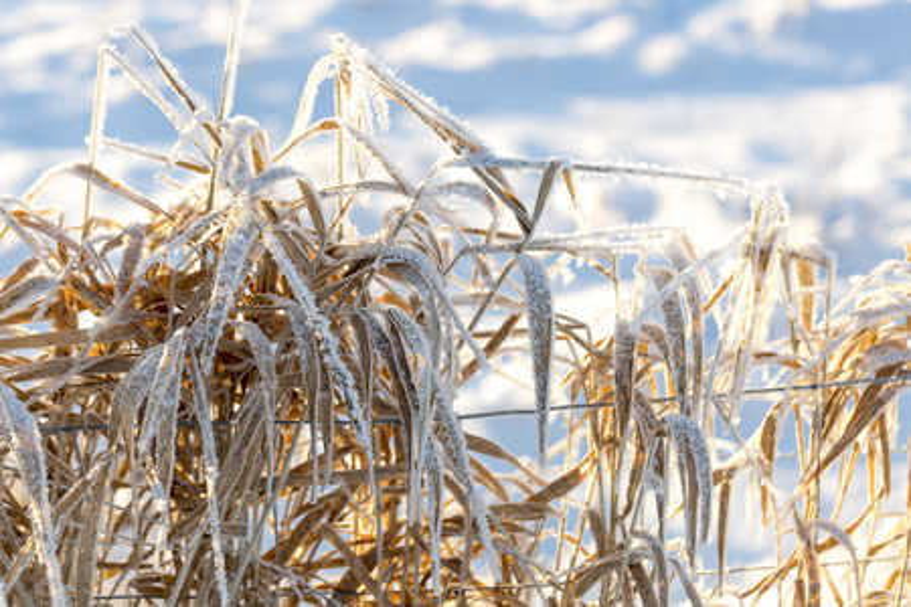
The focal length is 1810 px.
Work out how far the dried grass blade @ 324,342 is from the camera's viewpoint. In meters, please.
around 1.40 m
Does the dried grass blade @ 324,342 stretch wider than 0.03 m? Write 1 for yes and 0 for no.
0
